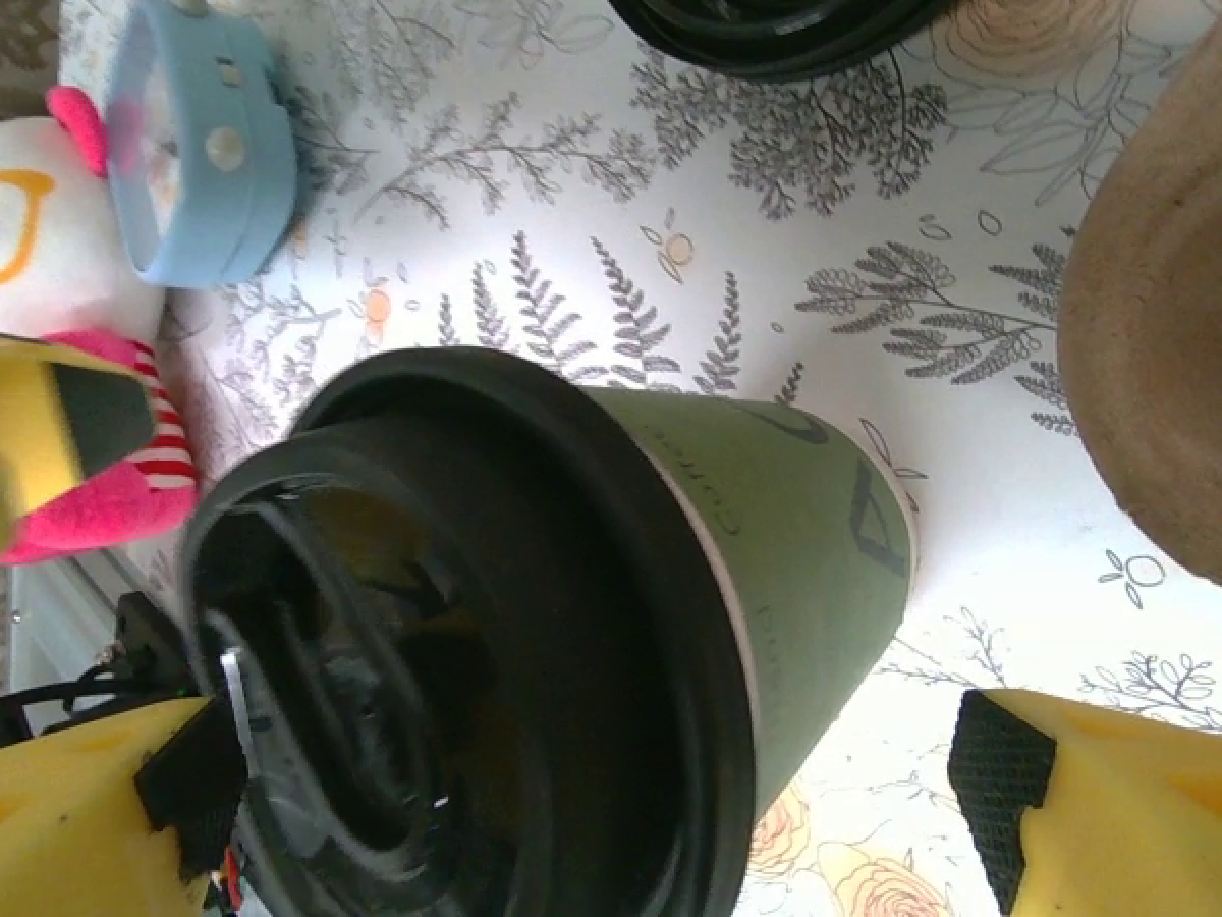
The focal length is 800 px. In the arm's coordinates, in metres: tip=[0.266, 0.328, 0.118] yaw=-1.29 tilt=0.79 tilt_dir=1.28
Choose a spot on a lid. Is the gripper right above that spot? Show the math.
Lid: at (440, 653)
Spot straight below the gripper: (598, 730)
Offset right in the picture ≈ -0.008 m
Offset up in the picture ≈ 0.012 m
Picture right, in the arm's axes = (cos(yaw), sin(yaw)) = (cos(-1.29), sin(-1.29)) = (0.277, -0.961)
Picture up, in the arm's axes = (-sin(yaw), cos(yaw)) = (0.961, 0.277)
Move = offset right · picture right + offset up · picture up = -0.008 · (0.277, -0.961) + 0.012 · (0.961, 0.277) = (0.009, 0.011) m
New position = tip + move = (0.266, 0.328) + (0.009, 0.011) = (0.275, 0.339) m
Length of the move = √(0.009² + 0.011²) = 0.014 m
Lined up (within 0.02 m)? 0.014 < 0.02, so yes
